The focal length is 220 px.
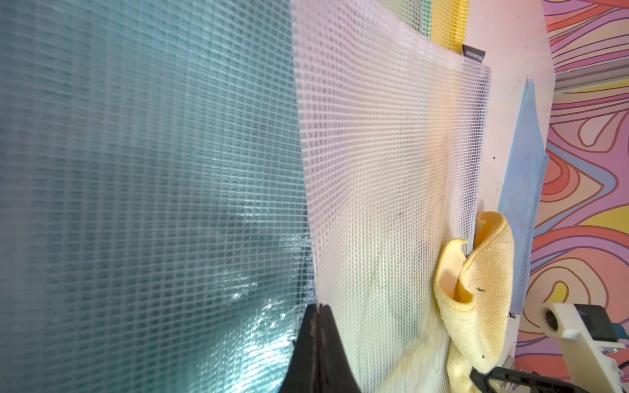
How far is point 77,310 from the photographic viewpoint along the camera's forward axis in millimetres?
65

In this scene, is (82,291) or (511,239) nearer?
(82,291)

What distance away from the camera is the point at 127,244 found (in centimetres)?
7.0

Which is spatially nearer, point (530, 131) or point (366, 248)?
point (366, 248)

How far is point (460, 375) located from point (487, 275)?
114 mm

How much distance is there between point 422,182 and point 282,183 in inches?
4.50

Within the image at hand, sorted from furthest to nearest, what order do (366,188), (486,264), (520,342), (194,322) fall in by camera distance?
(520,342) > (486,264) > (366,188) > (194,322)

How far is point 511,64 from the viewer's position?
0.312m

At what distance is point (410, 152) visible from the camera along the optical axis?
0.149 m

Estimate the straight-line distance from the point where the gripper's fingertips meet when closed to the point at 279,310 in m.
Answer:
0.022

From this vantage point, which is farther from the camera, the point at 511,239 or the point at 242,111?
the point at 511,239

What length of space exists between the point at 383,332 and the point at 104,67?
0.626ft

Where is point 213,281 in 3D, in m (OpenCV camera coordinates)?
(-0.041, 0.033, 0.089)

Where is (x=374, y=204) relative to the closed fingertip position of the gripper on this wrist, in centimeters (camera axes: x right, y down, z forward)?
(3.6, -4.4, 3.7)

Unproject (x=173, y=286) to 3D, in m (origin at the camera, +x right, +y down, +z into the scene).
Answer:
(-0.051, 0.032, 0.080)

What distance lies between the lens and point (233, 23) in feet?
0.262

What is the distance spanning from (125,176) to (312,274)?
0.089m

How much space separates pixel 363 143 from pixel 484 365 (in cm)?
25.4

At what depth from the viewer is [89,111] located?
0.202 feet

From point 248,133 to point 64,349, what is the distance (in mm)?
84

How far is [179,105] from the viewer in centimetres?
7.3

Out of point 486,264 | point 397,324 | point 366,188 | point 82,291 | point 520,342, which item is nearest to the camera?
point 82,291

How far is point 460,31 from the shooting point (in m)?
0.184

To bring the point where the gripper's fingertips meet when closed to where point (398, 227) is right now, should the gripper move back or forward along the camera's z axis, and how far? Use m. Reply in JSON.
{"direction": "forward", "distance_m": 0.055}

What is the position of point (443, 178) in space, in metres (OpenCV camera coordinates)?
(0.111, -0.012, 0.189)

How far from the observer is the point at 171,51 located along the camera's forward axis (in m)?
0.071

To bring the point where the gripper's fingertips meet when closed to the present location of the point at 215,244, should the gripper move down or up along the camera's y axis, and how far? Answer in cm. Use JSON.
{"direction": "up", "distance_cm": 3.2}
